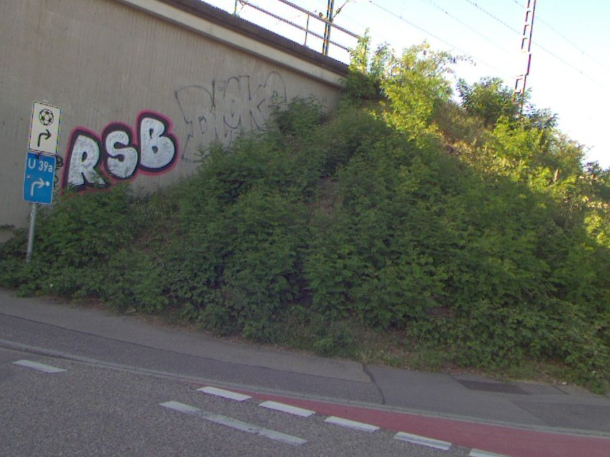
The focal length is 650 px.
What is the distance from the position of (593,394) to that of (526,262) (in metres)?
2.92

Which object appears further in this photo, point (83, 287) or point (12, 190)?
point (12, 190)

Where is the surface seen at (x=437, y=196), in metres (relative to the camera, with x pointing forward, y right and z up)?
(12.81, 2.55, 0.58)

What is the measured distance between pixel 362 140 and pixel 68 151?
6.48 metres

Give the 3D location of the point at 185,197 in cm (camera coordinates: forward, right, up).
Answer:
(1452, -270, 66)

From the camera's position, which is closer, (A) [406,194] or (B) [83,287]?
(B) [83,287]

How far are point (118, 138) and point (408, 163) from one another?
648cm

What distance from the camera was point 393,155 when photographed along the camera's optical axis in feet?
46.2

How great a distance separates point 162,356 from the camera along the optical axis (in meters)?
8.27

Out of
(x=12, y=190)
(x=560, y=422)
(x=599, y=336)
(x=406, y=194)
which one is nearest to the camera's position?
(x=560, y=422)

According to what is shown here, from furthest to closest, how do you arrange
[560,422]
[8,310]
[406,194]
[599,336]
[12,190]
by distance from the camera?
1. [12,190]
2. [406,194]
3. [599,336]
4. [8,310]
5. [560,422]

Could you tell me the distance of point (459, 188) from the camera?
1291 cm

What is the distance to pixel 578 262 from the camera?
11.2 meters

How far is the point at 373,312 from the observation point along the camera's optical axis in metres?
10.1

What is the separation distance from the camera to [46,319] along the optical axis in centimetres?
930

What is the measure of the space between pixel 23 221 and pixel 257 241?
5.49 m

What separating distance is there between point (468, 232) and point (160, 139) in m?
8.05

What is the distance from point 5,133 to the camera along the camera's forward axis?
1281 centimetres

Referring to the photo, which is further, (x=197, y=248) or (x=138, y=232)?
(x=138, y=232)

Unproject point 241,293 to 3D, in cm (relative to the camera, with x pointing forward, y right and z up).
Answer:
(988, -98, -97)

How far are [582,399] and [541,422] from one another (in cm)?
172

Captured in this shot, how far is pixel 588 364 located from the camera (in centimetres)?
986

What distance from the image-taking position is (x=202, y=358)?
8.34m
